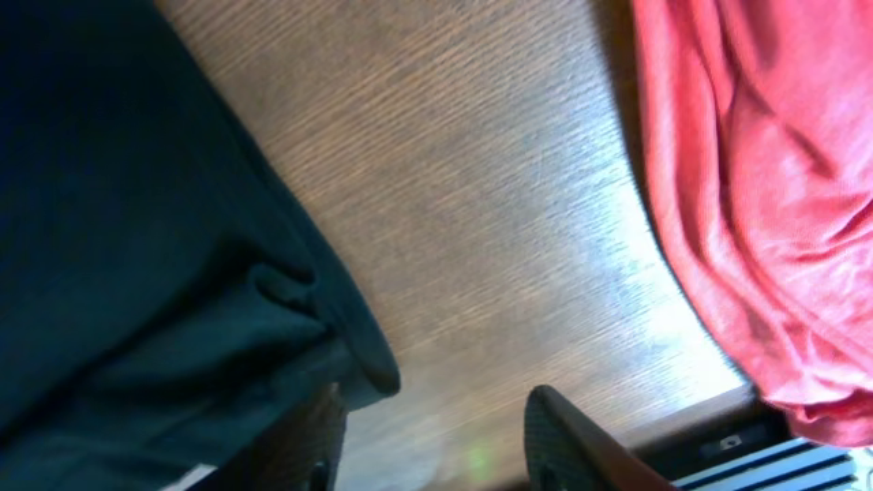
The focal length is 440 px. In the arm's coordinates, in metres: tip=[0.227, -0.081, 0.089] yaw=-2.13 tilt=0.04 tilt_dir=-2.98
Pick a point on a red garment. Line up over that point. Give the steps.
Red garment: pixel (756, 67)
Spot straight below the gripper: (427, 222)
Error right in the image ≈ 0.101 m
Error up in the image ≈ 0.062 m
Image right, in the arm's axes = (cos(yaw), sin(yaw)) = (cos(-2.13), sin(-2.13)) = (-0.531, -0.848)
Image up, in the arm's axes = (-sin(yaw), cos(yaw)) = (0.848, -0.531)
Move = error right · image right + error up · image up = 0.101 · (-0.531, -0.848) + 0.062 · (0.848, -0.531) = (-0.001, -0.119) m
New position = tip + move = (0.227, -0.081) + (-0.001, -0.119) = (0.226, -0.200) m
Distance to move = √((-0.001)² + (-0.119)²) = 0.119 m
Lined up to begin with (within 0.02 m)? 0.119 ≥ 0.02, so no
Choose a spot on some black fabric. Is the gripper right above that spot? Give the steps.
Black fabric: pixel (186, 315)
Spot straight below the gripper: (427, 222)
Error right in the image ≈ -0.107 m
Error up in the image ≈ -0.042 m
Image right, in the arm's axes = (cos(yaw), sin(yaw)) = (cos(-2.13), sin(-2.13)) = (-0.531, -0.848)
Image up, in the arm's axes = (-sin(yaw), cos(yaw)) = (0.848, -0.531)
Move = error right · image right + error up · image up = -0.107 · (-0.531, -0.848) + (-0.042) · (0.848, -0.531) = (0.021, 0.113) m
New position = tip + move = (0.227, -0.081) + (0.021, 0.113) = (0.248, 0.032) m
Distance to move = √(0.021² + 0.113²) = 0.115 m
Lined up (within 0.02 m)? 0.115 ≥ 0.02, so no
